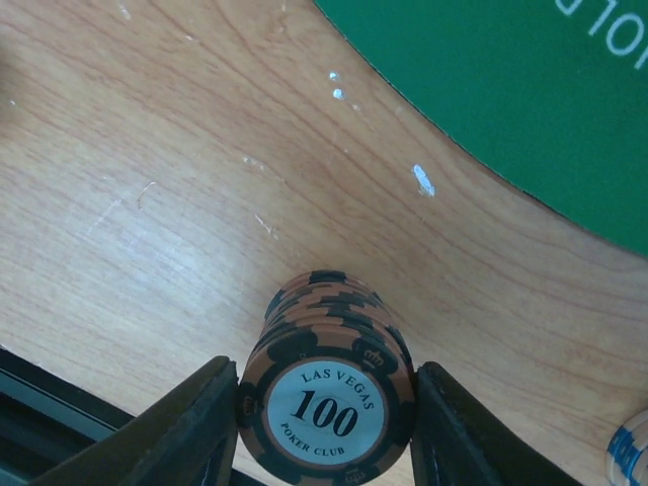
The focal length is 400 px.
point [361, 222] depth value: 12.0 cm.
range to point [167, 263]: 12.3 cm.
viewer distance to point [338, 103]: 11.4 cm.
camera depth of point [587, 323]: 12.5 cm.
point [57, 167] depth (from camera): 11.8 cm.
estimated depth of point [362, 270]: 12.3 cm.
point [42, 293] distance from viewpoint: 12.5 cm.
